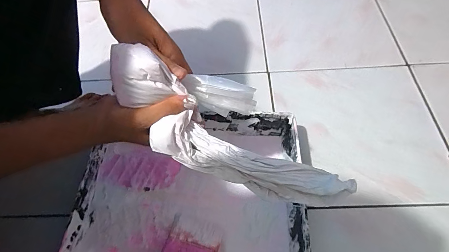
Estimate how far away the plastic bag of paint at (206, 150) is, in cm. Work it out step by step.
Opposite edges: (112, 87), (356, 183)
Physical size ≈ 27.4 cm
Size in pixels = √((356 - 112)² + (183 - 87)²) = 262 px
Focal length ≈ 270 px
Distance = focal length × physical size / size in pixels = 270 × 27.4 / 262 = 28.2 cm
